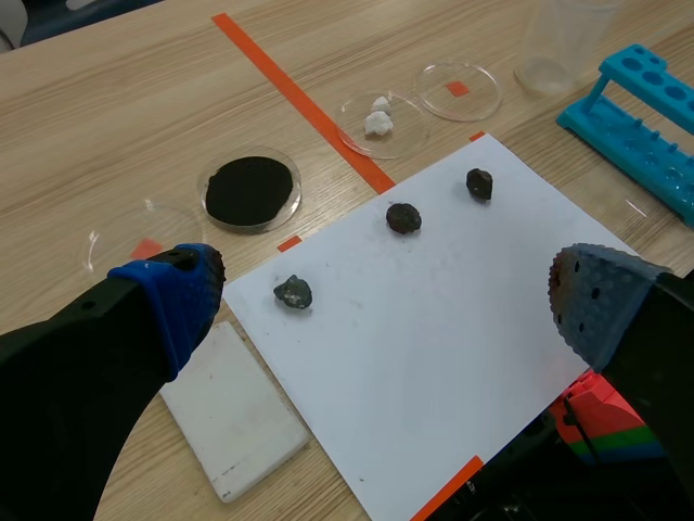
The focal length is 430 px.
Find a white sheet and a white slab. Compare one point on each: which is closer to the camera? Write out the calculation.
White sheet: at (434, 358), depth ~ 30.6 cm
White slab: at (239, 411), depth ~ 27.3 cm
Depths: 27.3 < 30.6
Closer to the camera: white slab
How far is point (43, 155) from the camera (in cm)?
38.8
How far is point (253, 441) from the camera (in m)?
0.264
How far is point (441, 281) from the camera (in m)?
0.337
